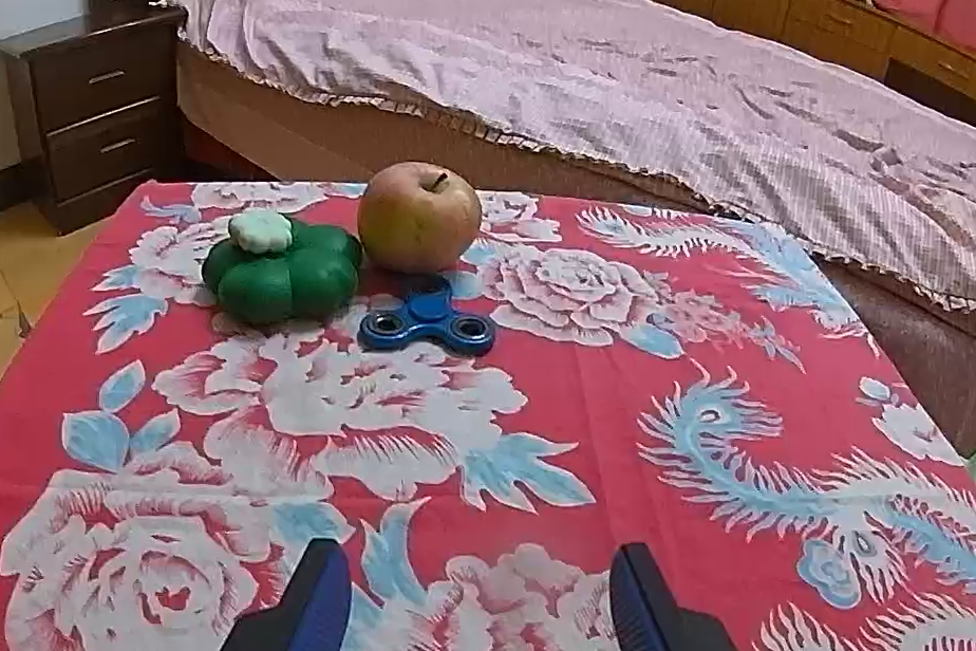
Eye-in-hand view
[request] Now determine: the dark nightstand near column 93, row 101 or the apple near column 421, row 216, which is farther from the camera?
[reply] dark nightstand
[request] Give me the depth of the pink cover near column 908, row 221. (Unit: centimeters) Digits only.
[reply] 71.9
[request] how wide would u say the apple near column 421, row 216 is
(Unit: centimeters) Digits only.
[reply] 7.2
